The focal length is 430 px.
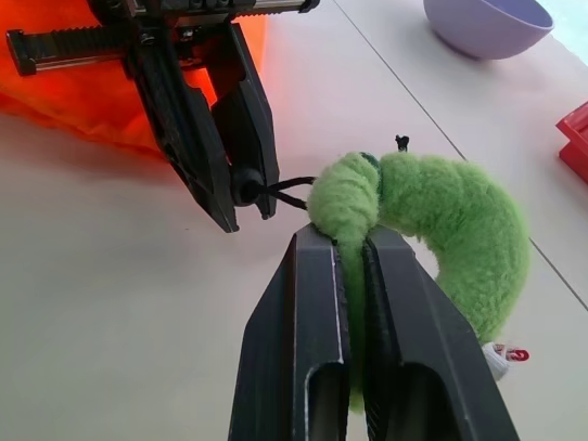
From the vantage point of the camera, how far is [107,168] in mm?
180

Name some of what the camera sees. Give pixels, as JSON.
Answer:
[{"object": "fuzzy green ring", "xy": [443, 222]}]

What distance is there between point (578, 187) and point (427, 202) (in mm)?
305

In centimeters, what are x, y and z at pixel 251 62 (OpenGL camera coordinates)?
(-1.6, 6.1, -16.3)

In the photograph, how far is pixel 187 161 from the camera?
0.147m

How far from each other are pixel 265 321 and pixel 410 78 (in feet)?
1.082

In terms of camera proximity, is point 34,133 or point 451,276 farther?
point 34,133

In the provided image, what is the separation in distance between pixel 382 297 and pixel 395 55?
34.4 centimetres

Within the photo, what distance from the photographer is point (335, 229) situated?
0.083m

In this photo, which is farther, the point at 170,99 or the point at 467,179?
the point at 170,99

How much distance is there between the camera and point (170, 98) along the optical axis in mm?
142

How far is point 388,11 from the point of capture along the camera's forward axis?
1.392 ft

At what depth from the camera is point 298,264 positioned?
0.072 metres

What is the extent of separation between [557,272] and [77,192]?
0.879 feet

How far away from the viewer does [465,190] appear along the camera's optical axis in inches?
4.07

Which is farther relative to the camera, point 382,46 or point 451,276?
point 382,46

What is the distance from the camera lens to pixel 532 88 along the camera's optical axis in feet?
1.419

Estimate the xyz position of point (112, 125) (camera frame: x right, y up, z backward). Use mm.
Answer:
(-77, 41, -182)
